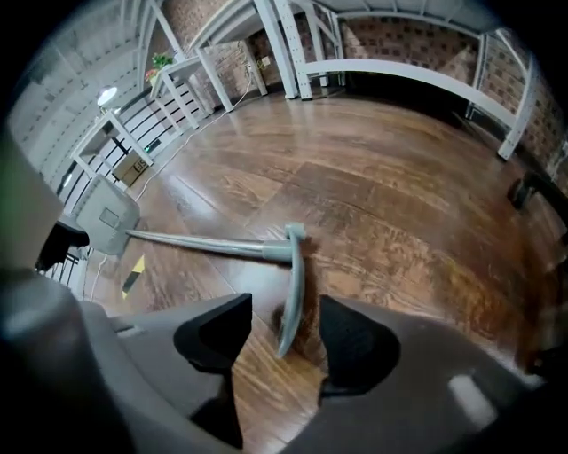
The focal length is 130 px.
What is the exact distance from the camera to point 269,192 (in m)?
0.235

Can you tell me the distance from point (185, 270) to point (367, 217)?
30.0 cm

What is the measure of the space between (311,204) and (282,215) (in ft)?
0.153

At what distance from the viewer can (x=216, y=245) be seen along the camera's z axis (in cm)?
18.4

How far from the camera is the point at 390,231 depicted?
0.147 m

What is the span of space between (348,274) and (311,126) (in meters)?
0.449

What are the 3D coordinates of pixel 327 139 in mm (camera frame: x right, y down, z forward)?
(108, -227, 298)

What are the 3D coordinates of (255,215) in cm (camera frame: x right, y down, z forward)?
(-5.1, -2.1, 21.6)

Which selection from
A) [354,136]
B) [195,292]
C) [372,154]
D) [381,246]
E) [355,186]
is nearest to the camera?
[381,246]

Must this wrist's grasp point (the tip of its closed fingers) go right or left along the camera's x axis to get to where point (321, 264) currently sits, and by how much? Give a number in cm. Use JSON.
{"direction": "right", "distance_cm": 4.9}

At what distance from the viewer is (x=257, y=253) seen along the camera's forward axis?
0.162 metres

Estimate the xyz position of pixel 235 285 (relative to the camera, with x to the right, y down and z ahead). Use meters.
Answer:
(-0.065, 0.076, 0.159)

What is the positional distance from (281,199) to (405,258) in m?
0.193

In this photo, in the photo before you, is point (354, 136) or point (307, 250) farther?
point (354, 136)

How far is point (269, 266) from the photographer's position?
0.531 ft

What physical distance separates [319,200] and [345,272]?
11.1 cm

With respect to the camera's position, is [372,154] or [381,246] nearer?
[381,246]

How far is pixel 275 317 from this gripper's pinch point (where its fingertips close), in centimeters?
5.3

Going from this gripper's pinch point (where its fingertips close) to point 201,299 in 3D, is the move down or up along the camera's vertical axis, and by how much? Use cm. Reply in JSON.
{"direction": "down", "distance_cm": 5.0}

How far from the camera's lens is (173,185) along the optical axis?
0.416 m

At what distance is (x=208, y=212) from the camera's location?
0.256 meters

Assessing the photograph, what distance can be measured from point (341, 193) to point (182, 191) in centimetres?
45.2

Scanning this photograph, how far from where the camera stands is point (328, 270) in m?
0.143

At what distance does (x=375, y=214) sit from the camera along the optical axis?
16.4 centimetres

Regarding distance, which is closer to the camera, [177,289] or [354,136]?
[177,289]

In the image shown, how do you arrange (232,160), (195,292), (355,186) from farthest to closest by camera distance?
(232,160) → (355,186) → (195,292)

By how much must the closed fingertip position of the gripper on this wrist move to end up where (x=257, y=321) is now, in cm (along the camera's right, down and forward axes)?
(-2.6, 5.8, 3.1)
